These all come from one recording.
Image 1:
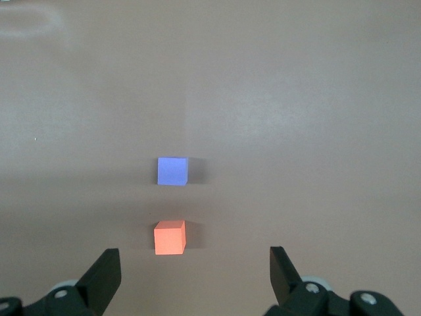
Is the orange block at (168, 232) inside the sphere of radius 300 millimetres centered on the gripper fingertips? nope
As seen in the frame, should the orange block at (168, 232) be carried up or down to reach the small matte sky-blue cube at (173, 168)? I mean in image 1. up
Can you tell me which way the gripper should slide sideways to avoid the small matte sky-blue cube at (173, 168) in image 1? right
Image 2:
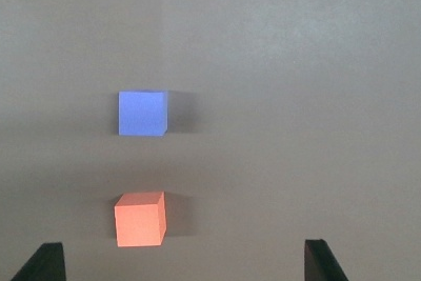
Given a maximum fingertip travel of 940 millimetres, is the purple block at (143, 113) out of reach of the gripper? nope
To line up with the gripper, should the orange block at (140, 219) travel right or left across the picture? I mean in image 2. right
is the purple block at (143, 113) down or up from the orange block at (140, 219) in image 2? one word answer up
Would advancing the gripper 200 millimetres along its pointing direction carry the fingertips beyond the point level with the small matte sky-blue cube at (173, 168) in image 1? nope
